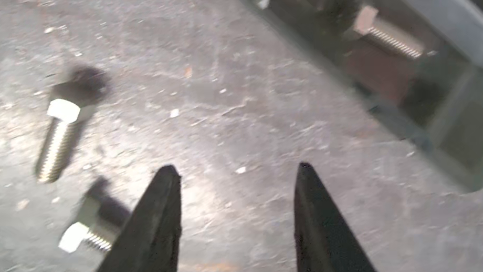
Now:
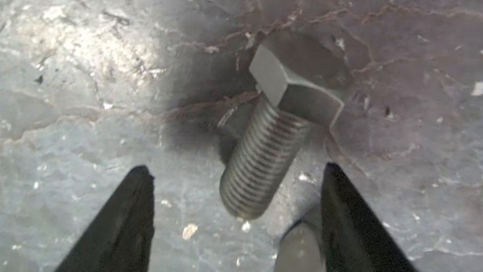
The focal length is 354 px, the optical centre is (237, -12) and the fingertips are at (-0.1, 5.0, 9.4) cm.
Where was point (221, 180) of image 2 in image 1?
[37, 165]
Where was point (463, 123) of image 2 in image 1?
[169, 132]
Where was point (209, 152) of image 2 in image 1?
[35, 153]
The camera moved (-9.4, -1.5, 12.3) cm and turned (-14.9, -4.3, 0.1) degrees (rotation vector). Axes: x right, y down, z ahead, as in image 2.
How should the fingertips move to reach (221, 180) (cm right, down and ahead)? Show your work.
Same point in image 1: (37, 165)
Lens distortion: small
Without the rotation = (37, 165) rotated by (14.9, 4.3, -0.1) degrees = (86, 57)
Disparity in x = 86 - 221 = -135 px
Pixels from centre = 86 - 237 = -151 px
Depth = (focal length · move right - pixels from centre · move ahead) / disparity = (354 · (-9.4) - (-151) · 12.3) / (-135) = (-3327.6 - (-1857.3)) / (-135) = -1470.3 / (-135) = 10.9 cm
Right of the camera ≈ -0.5 cm
Down from the camera ≈ 5.5 cm
Offset = (right, down, depth) - fingertips = (-0.5, 5.5, 10.9) - (-0.1, 5.0, 9.4) = (-0.4, 0.5, 1.5) cm
Would the fingertips close on that exact spot? maybe
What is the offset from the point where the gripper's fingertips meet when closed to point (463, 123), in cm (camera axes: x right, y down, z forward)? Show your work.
Same point in image 1: (169, 132)
Lens distortion: small
Without the rotation = (169, 132) rotated by (14.9, 4.3, -0.1) degrees = (200, 32)
Disparity in x = 200 - 463 = -263 px
Pixels from centre = 200 - 237 = -37 px
Depth = (focal length · move right - pixels from centre · move ahead) / disparity = (354 · (-9.4) - (-37) · 12.3) / (-263) = (-3327.6 - (-455.1)) / (-263) = -2872.5 / (-263) = 10.9 cm
Right of the camera ≈ 6.9 cm
Down from the camera ≈ 3.9 cm
Offset = (right, down, depth) - fingertips = (6.9, 3.9, 10.9) - (-0.1, 5.0, 9.4) = (7.0, -1.1, 1.5) cm
Would the fingertips close on that exact spot? no
